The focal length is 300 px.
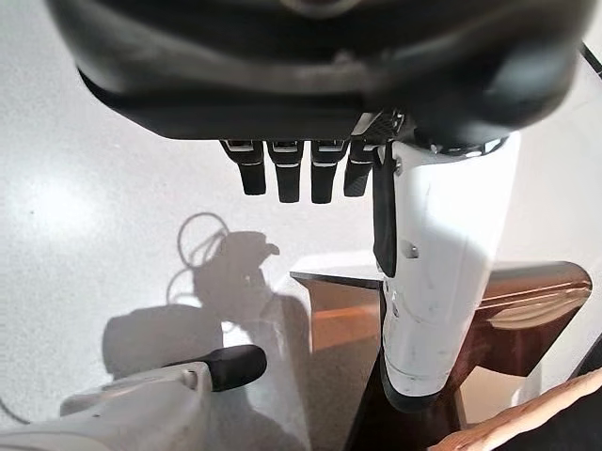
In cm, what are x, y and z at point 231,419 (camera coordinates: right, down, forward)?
(-12.9, 33.5, 51.2)

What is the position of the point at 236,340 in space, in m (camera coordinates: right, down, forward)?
(-0.129, 0.216, 0.547)

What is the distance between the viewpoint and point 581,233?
0.880m

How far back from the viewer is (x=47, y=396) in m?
0.454

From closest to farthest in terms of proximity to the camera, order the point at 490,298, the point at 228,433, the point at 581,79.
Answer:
the point at 490,298 < the point at 228,433 < the point at 581,79

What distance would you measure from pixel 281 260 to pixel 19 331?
1.400ft

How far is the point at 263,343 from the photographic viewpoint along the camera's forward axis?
1.835ft

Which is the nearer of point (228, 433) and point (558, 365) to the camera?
point (228, 433)

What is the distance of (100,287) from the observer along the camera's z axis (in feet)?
1.679

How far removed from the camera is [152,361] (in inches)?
19.78

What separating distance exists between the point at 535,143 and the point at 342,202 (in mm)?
689

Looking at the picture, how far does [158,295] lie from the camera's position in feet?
1.748

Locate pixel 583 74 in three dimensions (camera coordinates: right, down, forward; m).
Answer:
(1.013, -0.537, 1.112)

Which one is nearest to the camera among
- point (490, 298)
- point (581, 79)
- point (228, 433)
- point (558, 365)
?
point (490, 298)

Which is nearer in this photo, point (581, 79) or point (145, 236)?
point (145, 236)

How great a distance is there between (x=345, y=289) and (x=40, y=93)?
2.301 feet

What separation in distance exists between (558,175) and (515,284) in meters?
0.806

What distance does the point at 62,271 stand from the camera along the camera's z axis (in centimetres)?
50.4

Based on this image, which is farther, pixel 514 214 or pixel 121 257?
pixel 514 214

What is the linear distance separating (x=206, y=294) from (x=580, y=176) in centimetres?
114.2

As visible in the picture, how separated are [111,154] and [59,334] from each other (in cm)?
32.1

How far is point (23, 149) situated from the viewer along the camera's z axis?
0.541 meters

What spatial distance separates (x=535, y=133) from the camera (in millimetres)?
940
